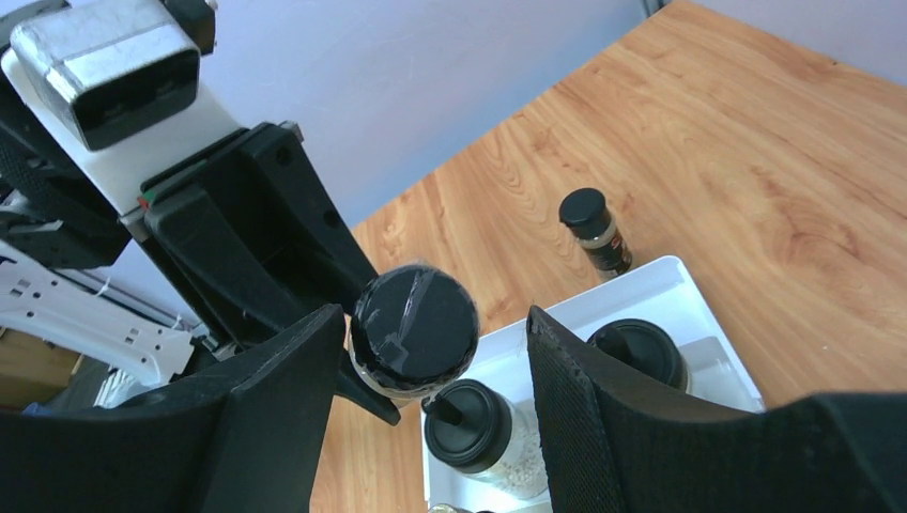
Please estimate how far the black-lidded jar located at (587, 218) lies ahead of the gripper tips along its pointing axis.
approximately 18.7 cm
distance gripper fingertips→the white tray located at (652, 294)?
approximately 33.0 cm
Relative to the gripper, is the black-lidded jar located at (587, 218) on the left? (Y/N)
N
